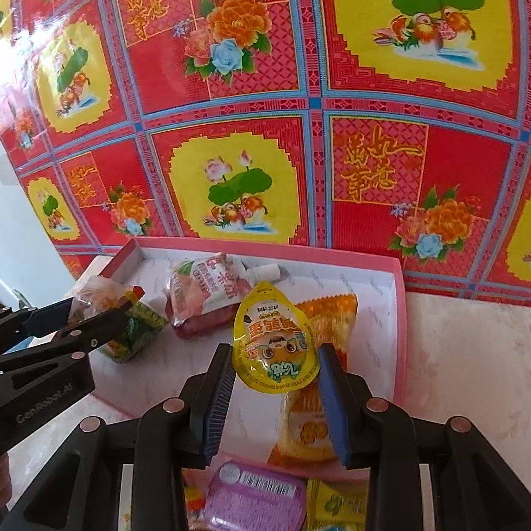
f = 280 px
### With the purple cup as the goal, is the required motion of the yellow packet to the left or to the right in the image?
left

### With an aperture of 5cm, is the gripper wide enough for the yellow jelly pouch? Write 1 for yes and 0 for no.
1

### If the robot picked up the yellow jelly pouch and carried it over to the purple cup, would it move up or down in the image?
down

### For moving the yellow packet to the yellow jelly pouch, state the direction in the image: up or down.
up

